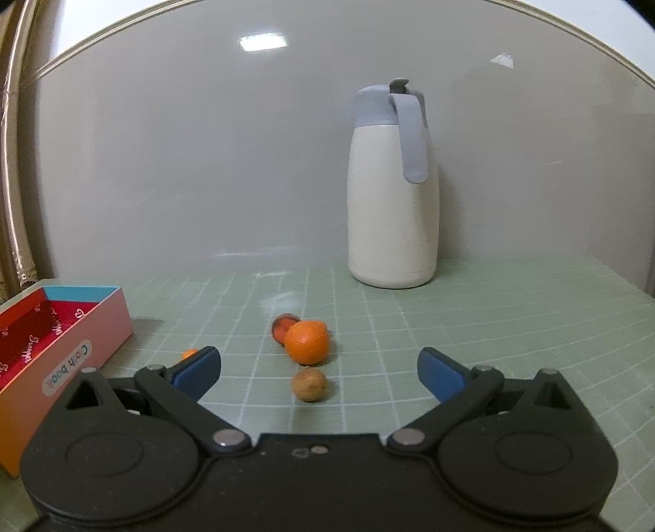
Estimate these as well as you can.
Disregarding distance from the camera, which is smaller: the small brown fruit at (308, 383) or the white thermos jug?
the small brown fruit
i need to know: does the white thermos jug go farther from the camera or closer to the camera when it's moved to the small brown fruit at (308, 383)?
closer
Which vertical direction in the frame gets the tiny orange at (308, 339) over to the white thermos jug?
up
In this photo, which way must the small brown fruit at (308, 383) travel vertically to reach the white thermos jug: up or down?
up
